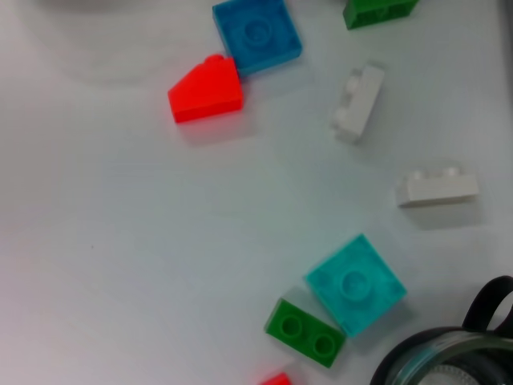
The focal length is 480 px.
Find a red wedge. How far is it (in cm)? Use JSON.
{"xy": [205, 91], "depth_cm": 21.9}
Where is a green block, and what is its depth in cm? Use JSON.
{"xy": [305, 332], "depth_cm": 20.7}
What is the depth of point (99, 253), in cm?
21.3
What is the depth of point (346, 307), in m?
0.211
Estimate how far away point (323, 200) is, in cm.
22.6
